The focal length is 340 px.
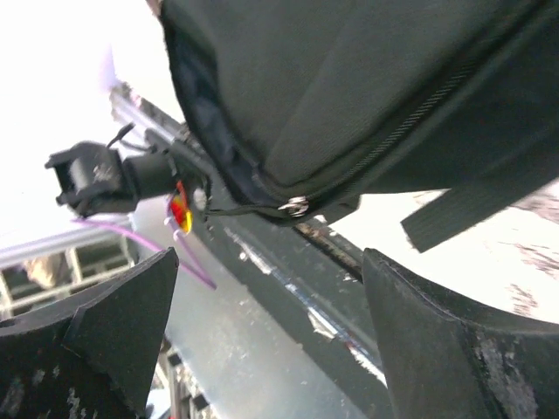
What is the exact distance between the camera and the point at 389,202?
23.4 centimetres

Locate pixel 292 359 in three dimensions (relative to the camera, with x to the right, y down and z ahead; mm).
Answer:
(11, 166, 384)

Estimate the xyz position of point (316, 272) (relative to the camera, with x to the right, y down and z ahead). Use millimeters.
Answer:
(31, 56, 315)

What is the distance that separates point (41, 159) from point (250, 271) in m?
0.511

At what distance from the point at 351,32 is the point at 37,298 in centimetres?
264.1

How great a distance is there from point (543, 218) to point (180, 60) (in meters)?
0.256

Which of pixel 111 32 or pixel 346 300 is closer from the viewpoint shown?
pixel 346 300

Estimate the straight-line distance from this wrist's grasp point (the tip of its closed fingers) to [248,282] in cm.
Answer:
27.9

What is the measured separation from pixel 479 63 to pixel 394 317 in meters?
0.076

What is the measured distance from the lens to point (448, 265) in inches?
8.34

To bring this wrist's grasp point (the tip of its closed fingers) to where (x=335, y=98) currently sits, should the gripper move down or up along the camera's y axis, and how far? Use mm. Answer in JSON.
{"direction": "up", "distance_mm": 58}

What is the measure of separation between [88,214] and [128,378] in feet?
1.228

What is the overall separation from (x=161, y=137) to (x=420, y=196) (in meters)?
0.417

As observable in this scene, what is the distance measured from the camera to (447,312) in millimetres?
78

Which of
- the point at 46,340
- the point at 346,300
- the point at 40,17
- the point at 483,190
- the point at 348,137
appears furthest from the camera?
the point at 40,17

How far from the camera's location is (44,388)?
0.221 ft

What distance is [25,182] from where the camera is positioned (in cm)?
64.4

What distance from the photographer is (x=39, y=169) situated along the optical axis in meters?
0.650

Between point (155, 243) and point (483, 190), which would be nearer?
point (483, 190)

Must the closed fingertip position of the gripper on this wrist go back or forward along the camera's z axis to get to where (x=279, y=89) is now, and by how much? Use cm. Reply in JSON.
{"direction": "forward", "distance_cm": 3.3}

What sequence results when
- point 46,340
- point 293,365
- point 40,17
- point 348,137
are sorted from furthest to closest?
point 40,17 > point 293,365 > point 348,137 > point 46,340

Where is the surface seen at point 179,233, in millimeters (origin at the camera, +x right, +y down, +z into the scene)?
(-167, 35, 555)

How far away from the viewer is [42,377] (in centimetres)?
6.7

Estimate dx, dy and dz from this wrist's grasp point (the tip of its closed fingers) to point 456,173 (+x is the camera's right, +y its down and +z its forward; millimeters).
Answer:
(96, -39, 26)

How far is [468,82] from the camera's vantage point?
0.090 metres

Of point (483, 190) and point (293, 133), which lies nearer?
point (293, 133)

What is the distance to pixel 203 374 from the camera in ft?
2.205
